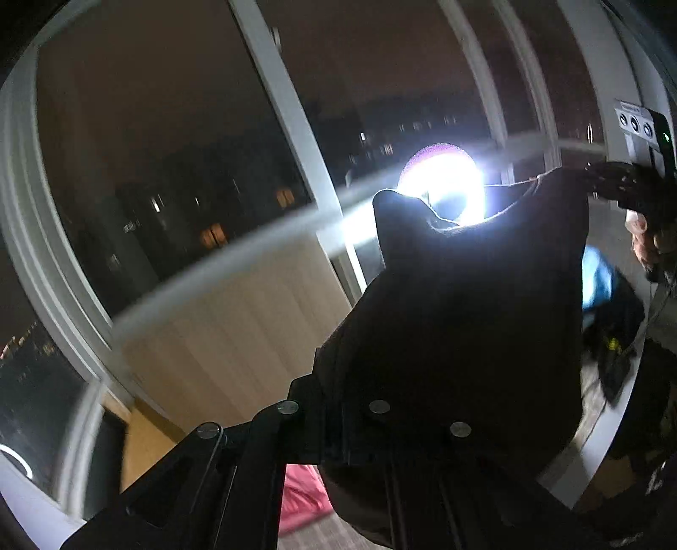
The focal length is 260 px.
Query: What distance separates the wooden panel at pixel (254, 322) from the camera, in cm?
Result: 54.6cm or so.
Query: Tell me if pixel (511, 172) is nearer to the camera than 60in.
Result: yes
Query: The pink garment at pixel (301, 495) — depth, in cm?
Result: About 41.8cm from the camera.
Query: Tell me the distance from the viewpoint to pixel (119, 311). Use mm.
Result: Depth: 452mm.
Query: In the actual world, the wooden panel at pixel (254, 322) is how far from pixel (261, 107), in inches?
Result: About 18.7in.
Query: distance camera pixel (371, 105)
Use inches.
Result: I'd say 22.0in.
